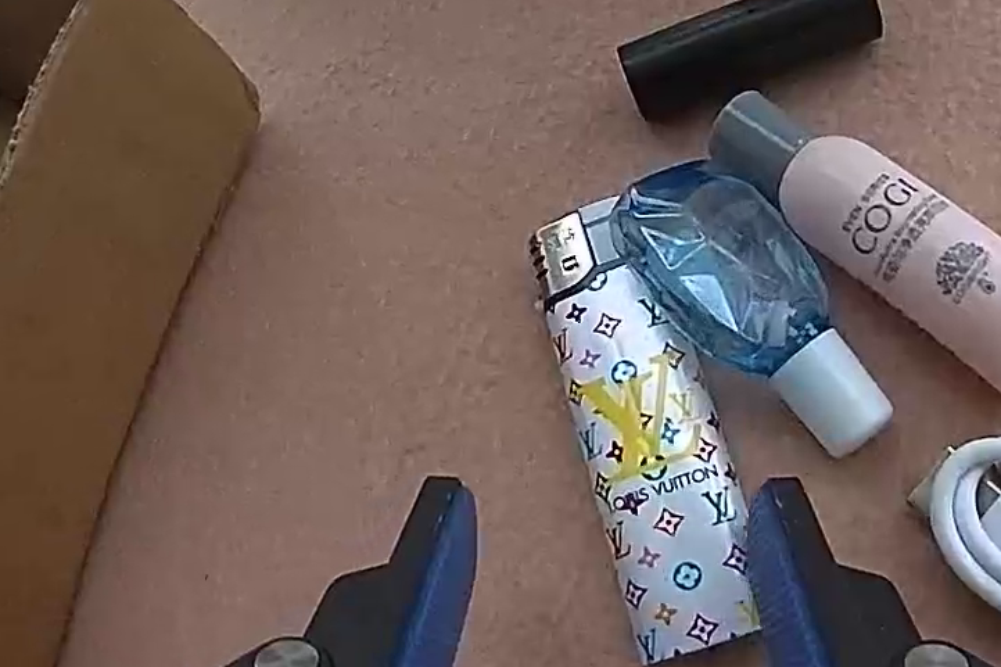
true width of the patterned lighter ... 0.023 m
the patterned lighter distance from viewpoint ... 0.135 m
depth at the cardboard box ... 0.135 m
the pink bottle camera distance ... 0.130 m
